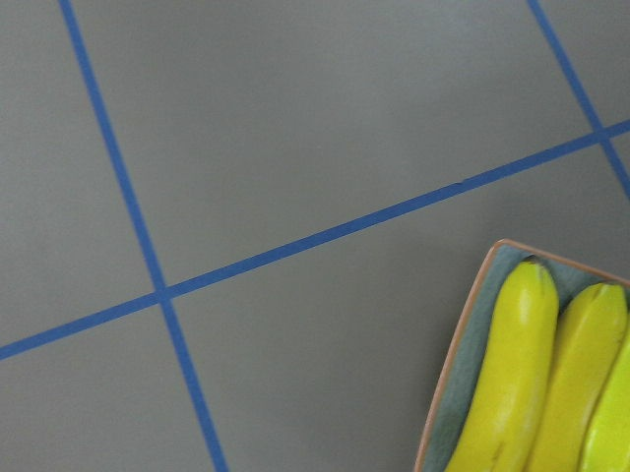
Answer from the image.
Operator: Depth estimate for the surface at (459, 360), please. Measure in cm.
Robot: The camera is 31.8 cm from the surface at (459, 360).
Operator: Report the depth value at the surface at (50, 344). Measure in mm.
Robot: Its depth is about 373 mm.
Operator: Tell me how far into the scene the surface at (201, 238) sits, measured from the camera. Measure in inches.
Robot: The camera is 15.2 in from the surface at (201, 238).
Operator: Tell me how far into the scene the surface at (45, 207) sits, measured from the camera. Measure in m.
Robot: Close to 0.389 m.
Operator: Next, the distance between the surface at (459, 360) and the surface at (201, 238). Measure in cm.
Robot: Roughly 22.5 cm.
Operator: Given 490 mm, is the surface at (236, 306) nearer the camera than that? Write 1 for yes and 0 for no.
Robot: 1
